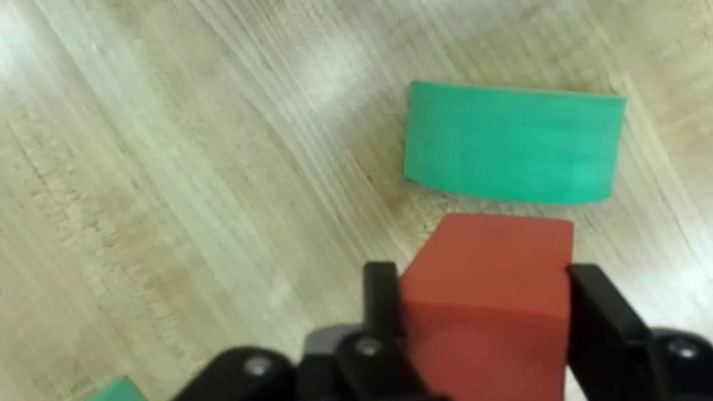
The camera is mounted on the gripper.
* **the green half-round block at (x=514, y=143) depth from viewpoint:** 9.8 in
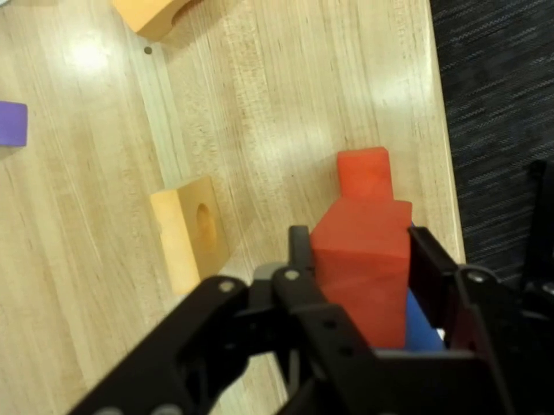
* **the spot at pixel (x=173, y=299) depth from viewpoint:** 15.4 in
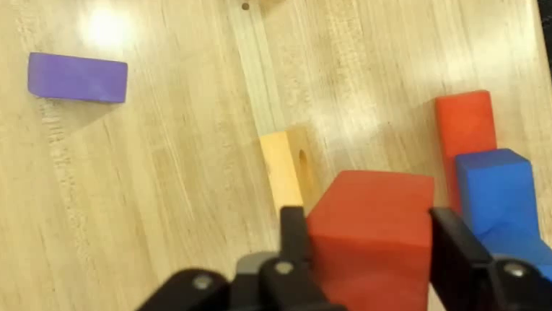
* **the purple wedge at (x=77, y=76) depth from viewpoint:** 18.3 in
